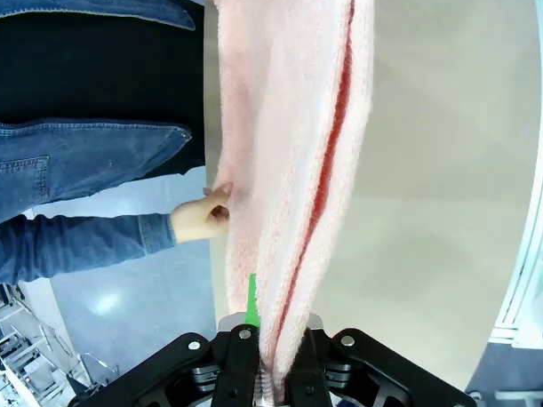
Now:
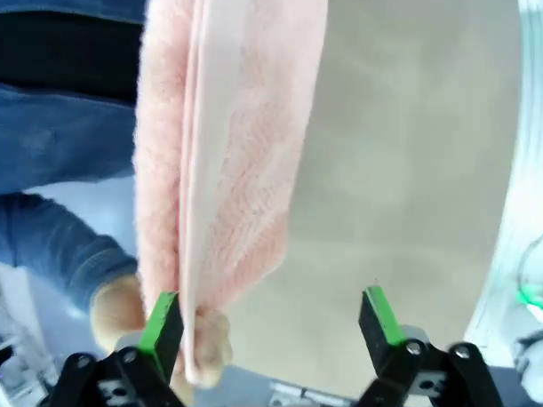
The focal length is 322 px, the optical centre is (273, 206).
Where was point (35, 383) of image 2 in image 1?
[65, 383]
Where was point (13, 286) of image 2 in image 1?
[36, 291]
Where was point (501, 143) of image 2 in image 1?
[527, 113]
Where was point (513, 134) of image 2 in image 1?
[539, 103]
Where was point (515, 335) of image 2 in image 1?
out of view
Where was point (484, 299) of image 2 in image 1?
[514, 279]
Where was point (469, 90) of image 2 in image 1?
[489, 56]
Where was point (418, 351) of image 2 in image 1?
on the gripper
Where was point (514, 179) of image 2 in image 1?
[540, 150]
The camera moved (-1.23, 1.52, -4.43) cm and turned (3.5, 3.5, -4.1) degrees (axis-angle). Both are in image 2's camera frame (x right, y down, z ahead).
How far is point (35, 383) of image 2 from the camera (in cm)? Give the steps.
Match in image 1: (65, 383)
Lens distortion: too large to triangulate
Depth by eye: about 309.5 cm
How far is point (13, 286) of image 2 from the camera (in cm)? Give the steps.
Match in image 1: (36, 291)
Lens distortion: too large to triangulate
Depth by eye: about 294.0 cm
